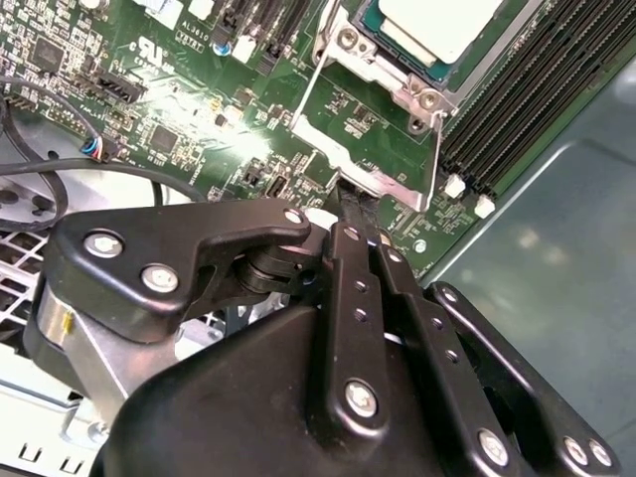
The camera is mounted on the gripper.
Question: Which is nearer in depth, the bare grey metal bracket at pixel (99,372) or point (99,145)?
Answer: The bare grey metal bracket at pixel (99,372).

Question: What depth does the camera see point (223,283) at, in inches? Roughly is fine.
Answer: 4in.

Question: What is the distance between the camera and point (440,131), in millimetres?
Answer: 191mm.

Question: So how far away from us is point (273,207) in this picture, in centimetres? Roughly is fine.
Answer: 11cm.

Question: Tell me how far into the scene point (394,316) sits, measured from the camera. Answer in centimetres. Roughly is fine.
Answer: 10cm.

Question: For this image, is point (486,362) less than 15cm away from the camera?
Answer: Yes.

